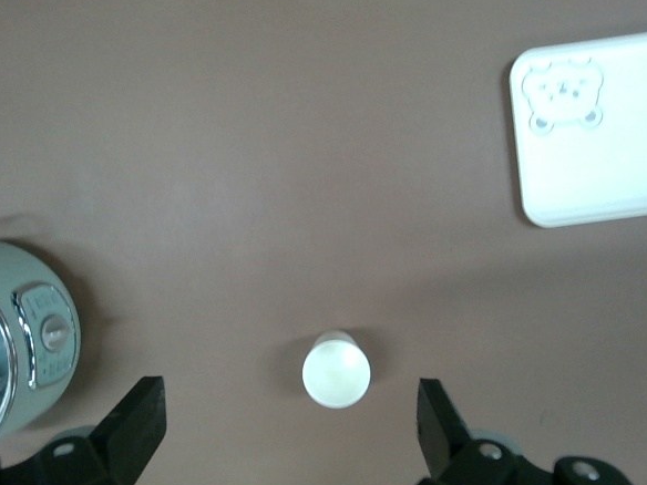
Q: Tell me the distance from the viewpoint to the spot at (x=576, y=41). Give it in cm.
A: 54.2 centimeters
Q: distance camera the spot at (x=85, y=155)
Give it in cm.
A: 55.8 centimeters
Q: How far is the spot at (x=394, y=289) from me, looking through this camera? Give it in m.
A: 0.564 meters
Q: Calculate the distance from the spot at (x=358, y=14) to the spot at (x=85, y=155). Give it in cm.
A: 39.9 centimeters
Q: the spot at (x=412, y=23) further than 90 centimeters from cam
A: No
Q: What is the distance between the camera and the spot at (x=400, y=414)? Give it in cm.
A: 57.5 centimeters
